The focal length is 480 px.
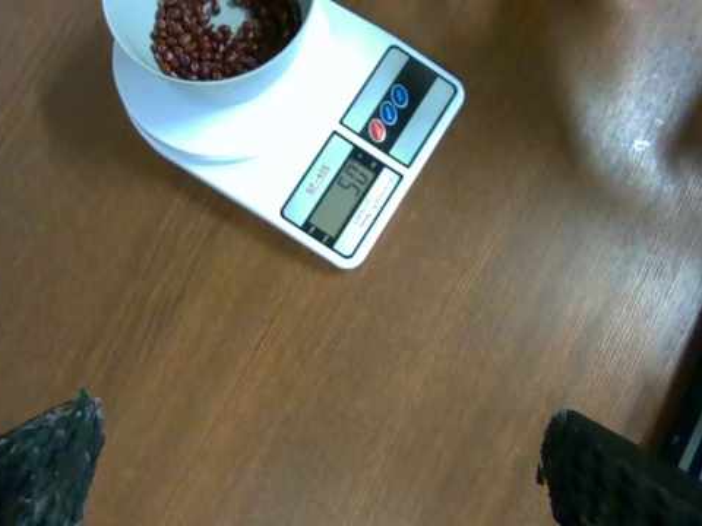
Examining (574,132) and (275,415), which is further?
(574,132)

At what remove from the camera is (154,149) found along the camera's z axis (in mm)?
333

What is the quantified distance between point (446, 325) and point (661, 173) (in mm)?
187

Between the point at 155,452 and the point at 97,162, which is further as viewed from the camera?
the point at 97,162

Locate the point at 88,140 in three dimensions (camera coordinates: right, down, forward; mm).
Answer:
(-190, -88, 334)

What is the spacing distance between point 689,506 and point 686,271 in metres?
0.33

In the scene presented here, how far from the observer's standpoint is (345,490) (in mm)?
304

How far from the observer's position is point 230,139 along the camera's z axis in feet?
0.97

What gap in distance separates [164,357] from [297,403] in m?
0.10

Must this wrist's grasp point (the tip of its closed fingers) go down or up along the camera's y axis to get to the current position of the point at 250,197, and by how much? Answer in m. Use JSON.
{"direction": "up", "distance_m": 0.076}

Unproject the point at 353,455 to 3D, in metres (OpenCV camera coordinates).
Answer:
(0.001, 0.125, 0.308)

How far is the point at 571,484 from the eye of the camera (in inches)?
3.52

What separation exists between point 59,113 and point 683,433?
0.47m

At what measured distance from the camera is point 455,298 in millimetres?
324

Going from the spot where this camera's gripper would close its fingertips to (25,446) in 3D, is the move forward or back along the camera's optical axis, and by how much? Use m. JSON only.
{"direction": "back", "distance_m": 0.025}

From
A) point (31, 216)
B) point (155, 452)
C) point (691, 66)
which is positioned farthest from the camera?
point (691, 66)

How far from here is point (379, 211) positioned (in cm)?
31.5

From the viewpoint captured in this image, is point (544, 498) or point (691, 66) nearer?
point (544, 498)

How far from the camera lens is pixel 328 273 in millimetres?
324

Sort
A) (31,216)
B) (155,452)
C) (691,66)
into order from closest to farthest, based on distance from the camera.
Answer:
1. (155,452)
2. (31,216)
3. (691,66)

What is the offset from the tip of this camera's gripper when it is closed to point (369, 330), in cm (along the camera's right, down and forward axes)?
(1.7, 1.2, 22.4)

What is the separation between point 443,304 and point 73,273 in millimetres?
255

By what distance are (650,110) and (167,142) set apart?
1.100 feet

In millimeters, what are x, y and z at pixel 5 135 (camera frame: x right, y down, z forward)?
(-253, -94, 333)

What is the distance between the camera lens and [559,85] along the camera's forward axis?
0.35 m

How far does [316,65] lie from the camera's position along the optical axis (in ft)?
1.01

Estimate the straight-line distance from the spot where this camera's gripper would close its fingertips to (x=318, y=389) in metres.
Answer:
0.22
